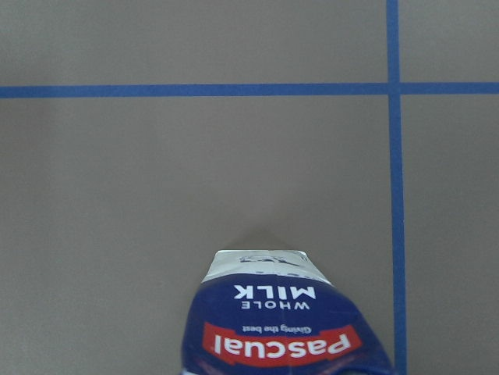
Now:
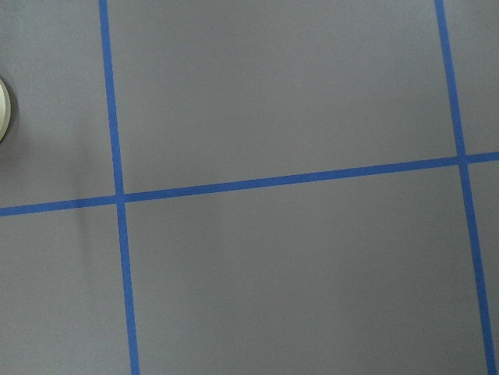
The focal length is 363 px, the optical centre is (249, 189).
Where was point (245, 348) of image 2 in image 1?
[68, 317]
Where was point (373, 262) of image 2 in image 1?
[256, 216]
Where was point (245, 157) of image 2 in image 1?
[95, 53]
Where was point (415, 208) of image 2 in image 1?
[322, 147]
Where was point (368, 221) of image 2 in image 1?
[255, 159]
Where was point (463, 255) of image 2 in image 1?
[379, 218]
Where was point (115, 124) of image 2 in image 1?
out of view
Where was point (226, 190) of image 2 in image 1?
[64, 96]
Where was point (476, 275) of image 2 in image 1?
[394, 246]
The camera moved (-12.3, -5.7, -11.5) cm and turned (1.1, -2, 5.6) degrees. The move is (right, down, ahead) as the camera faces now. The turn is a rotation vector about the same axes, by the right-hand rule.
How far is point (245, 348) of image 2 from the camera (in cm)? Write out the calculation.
Match in image 1: (68, 317)
Lens distortion: small
Without the rotation = (68, 317) rotated by (-1.1, 2, -5.6) degrees = (96, 339)
Shift in x = 96 - 245 = -149 px
Pixels from centre = 96 - 249 = -153 px
Depth = (focal length * move right - pixels from centre * move ahead) / shift = (363 * (-12.3) - (-153) * (-11.5)) / (-149) = (-4464.9 - 1759.5) / (-149) = -6224.4 / (-149) = 41.8 cm
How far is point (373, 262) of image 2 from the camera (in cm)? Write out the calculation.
Match in image 1: (256, 216)
Lens distortion: small
Without the rotation = (256, 216) rotated by (-1.1, 2, -5.6) degrees = (272, 222)
Shift in x = 272 - 373 = -101 px
Pixels from centre = 272 - 249 = 23 px
Depth = (focal length * move right - pixels from centre * move ahead) / shift = (363 * (-12.3) - 23 * (-11.5)) / (-101) = (-4464.9 - (-264.5)) / (-101) = -4200.4 / (-101) = 41.6 cm
